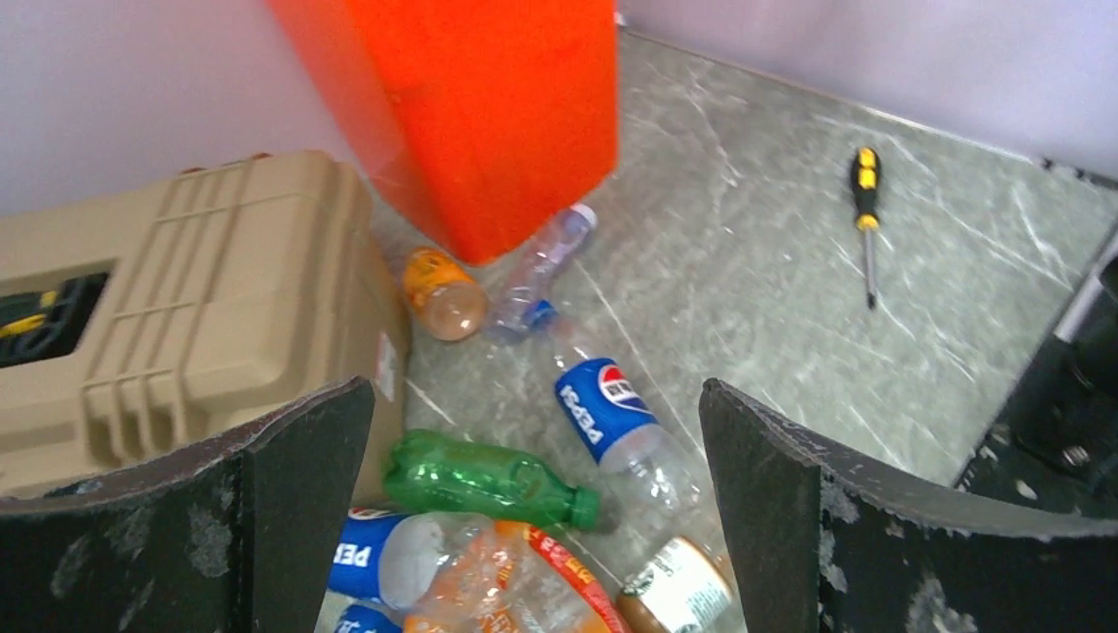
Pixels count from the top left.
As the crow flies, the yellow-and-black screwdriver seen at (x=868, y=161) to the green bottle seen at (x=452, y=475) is 51.5 cm.
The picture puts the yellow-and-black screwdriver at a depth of 58.6 cm.
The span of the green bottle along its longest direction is 15.4 cm.
